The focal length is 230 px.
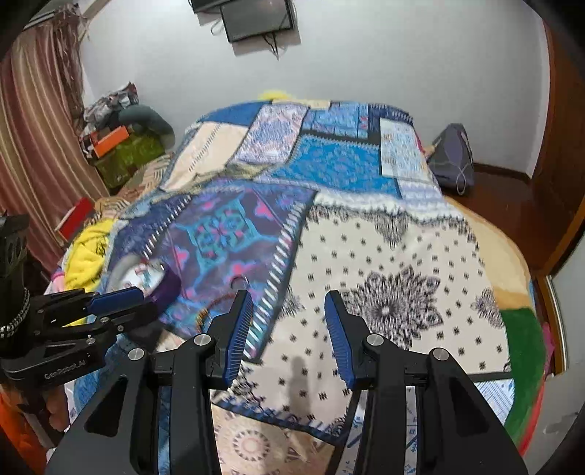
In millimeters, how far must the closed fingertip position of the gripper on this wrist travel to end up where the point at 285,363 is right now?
90

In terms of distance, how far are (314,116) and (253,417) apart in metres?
0.724

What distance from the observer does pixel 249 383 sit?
0.552 ft

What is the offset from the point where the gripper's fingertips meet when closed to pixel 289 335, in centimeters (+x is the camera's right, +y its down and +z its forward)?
(0.3, 5.4, 7.5)

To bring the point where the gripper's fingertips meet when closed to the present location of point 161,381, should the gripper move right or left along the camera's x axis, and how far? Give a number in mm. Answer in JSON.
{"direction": "left", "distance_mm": 45}

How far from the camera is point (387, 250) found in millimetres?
238

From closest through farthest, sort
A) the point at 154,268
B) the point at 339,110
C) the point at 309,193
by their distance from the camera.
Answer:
the point at 154,268 → the point at 309,193 → the point at 339,110

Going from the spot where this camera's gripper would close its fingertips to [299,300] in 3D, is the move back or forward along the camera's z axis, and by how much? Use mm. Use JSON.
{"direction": "forward", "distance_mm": 104}

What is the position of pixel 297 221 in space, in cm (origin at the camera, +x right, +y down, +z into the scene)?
(1.5, -2.5, 27.7)

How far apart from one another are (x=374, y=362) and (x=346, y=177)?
436mm

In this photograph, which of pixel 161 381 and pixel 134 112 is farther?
pixel 134 112

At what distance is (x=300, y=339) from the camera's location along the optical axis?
0.201 meters

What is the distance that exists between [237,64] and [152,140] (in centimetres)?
89.8

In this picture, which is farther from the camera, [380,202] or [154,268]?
[380,202]

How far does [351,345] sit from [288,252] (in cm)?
18.6

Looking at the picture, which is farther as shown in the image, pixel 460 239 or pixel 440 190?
pixel 440 190

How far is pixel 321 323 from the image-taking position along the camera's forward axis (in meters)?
0.206

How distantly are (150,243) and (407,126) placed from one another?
0.723 metres

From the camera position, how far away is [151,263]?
0.254 m

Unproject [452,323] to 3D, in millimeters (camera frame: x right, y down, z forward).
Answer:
(131, 63, 132)

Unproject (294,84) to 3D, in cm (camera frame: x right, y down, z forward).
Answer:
(6.0, -97.1, 115.3)

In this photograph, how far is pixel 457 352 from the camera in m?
0.112

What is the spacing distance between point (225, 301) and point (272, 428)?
0.144m

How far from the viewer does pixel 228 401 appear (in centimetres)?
15.4

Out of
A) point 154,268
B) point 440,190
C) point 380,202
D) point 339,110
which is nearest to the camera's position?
point 154,268

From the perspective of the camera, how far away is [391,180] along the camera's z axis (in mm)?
438

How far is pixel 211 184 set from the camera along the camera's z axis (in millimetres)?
387
